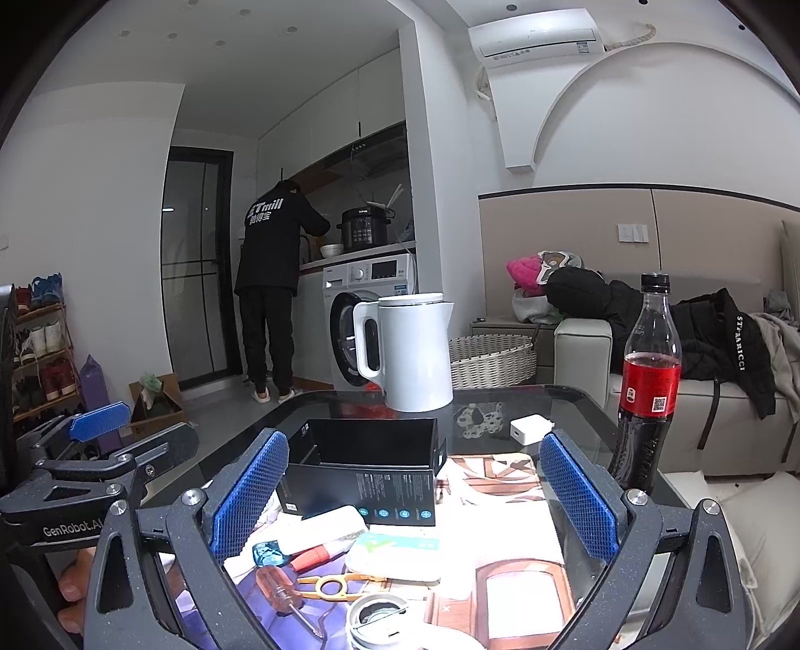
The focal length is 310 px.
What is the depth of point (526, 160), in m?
1.440
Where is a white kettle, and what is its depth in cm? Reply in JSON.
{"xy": [412, 373], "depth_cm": 58.5}
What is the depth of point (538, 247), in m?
1.555
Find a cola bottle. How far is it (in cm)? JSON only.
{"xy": [651, 371], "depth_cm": 21.1}
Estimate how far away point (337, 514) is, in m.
0.262
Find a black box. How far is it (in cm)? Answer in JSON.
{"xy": [318, 484], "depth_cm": 27.7}
